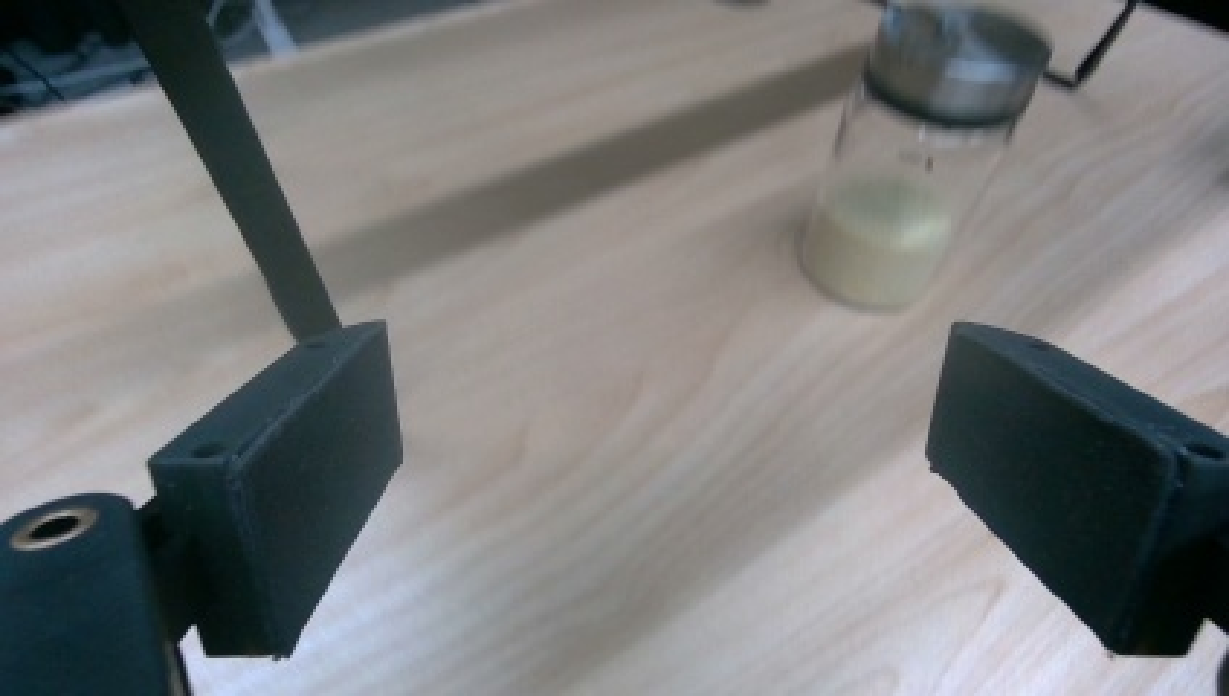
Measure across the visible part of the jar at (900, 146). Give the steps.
Real size ≈ 6.3 cm
Endpoints: (840, 119), (988, 187)
Apparent size = √((988 − 840)² + (187 − 119)²) = 163 px
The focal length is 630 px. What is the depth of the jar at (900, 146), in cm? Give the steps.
Distance = focal length × real size ÷ apparent size = 630 × 6.3 ÷ 163 = 24.3 cm
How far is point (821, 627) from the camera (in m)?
0.210
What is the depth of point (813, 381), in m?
0.267
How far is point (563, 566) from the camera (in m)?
0.221
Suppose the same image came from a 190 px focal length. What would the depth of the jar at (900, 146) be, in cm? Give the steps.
Distance = focal length × real size ÷ apparent size = 190 × 6.3 ÷ 163 = 7.3 cm
